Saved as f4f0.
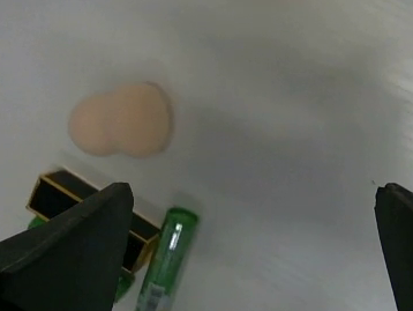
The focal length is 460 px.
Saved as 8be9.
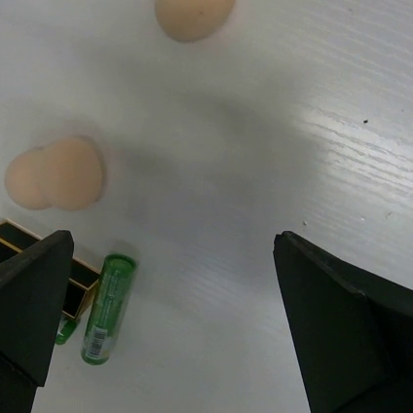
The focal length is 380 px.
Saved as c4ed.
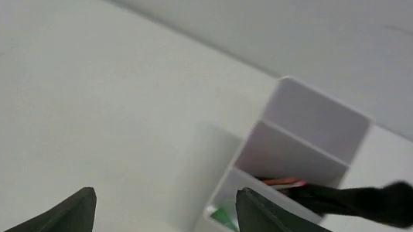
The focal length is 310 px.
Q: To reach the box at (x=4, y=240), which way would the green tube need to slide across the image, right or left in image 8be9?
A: left
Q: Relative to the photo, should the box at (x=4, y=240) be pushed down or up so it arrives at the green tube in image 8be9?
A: down
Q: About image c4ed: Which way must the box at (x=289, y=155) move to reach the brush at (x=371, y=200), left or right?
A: right
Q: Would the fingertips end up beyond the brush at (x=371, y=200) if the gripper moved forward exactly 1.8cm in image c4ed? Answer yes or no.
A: no
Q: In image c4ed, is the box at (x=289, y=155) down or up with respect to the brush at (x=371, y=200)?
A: up
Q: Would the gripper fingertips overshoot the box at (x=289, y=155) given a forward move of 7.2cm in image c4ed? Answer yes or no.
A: no
